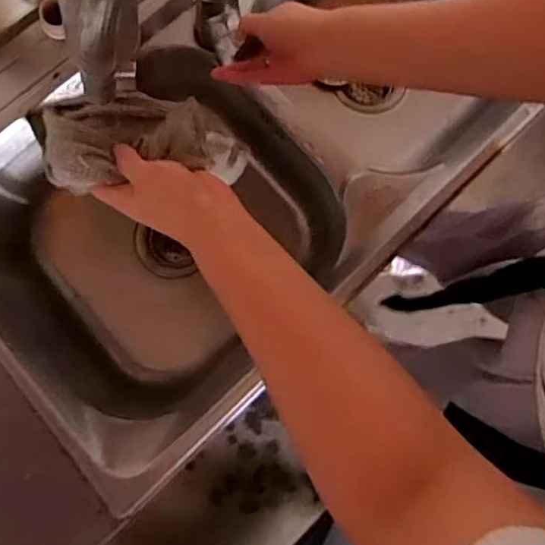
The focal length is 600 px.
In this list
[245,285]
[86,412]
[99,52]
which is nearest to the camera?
[99,52]

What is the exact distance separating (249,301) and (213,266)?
0.037 meters

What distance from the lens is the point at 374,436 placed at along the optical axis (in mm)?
381

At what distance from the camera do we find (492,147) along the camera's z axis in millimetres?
650

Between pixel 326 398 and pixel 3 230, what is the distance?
470 millimetres

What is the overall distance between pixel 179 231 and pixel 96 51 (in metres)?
0.142

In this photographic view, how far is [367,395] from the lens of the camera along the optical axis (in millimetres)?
390

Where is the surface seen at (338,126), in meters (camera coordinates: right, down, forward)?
(0.090, -0.203, 0.803)

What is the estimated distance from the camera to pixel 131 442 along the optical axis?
0.638 meters

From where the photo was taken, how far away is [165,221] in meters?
0.440

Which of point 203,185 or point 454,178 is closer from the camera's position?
point 203,185

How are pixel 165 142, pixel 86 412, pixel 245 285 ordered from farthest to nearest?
1. pixel 86 412
2. pixel 165 142
3. pixel 245 285

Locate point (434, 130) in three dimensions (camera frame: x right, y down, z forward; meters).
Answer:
(0.216, -0.194, 0.795)

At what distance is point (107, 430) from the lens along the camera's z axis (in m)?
0.637

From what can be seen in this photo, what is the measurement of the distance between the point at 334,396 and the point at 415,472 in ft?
0.191

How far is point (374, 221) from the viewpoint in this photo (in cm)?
66.2

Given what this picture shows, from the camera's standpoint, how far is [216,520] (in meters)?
1.442

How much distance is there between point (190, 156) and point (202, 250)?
9.4 centimetres

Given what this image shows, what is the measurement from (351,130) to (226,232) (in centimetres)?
43.1

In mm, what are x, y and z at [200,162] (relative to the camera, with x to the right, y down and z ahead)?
(-61, -93, 484)

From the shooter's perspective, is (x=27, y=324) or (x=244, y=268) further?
(x=27, y=324)

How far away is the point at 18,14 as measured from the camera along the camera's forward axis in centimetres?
63.1

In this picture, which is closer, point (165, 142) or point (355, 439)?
point (355, 439)
